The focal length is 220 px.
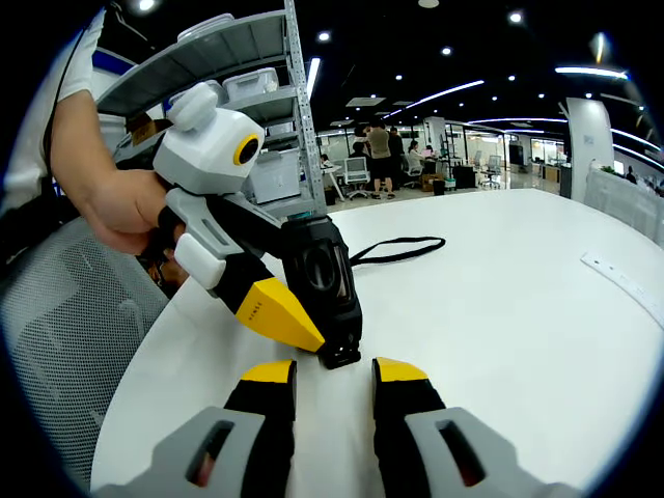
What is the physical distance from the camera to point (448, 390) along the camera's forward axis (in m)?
0.10

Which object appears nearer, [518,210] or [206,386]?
[206,386]

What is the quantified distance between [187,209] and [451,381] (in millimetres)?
191

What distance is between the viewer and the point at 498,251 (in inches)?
9.06

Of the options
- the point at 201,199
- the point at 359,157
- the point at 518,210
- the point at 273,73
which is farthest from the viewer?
the point at 359,157

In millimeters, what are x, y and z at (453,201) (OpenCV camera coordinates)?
(301, -140, 490)

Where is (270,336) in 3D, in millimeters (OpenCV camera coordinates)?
(-35, 42, 107)

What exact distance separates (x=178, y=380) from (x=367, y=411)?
148mm

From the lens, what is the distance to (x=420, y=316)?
0.535 ft

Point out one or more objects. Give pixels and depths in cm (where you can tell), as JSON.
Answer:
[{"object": "white power strip", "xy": [628, 283]}, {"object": "black tape measure", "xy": [327, 274], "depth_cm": 13.3}]

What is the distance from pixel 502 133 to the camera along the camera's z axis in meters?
4.13

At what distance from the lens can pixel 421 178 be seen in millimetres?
4018

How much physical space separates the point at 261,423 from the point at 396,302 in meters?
0.16

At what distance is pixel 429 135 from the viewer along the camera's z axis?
15.836 feet

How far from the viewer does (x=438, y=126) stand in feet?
15.33

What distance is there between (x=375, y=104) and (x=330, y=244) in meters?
5.93

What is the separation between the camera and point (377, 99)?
167.76 inches

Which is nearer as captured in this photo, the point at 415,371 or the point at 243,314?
the point at 415,371
